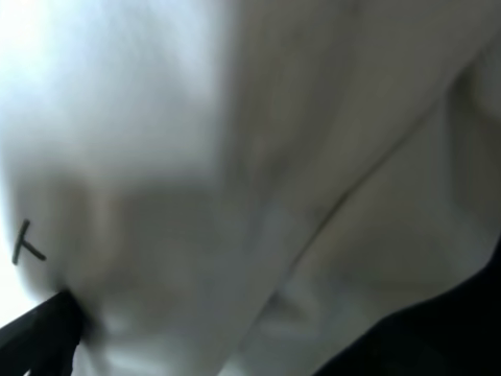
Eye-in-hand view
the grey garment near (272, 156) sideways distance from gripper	14 millimeters right
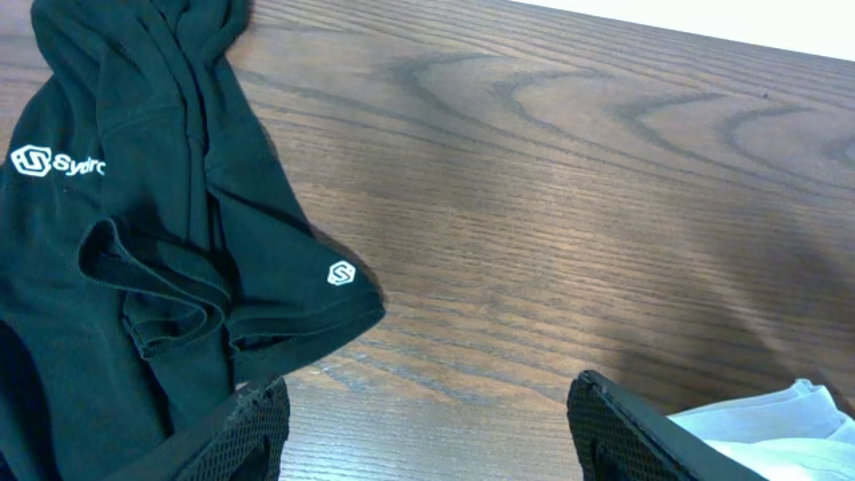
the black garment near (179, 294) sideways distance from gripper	151 millimeters left
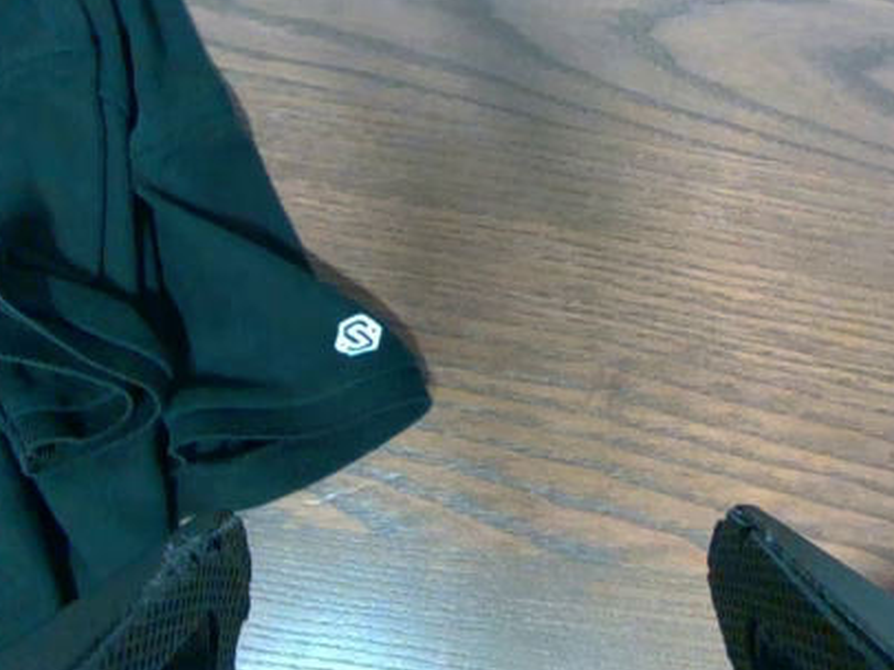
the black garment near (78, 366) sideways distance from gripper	144 millimeters left
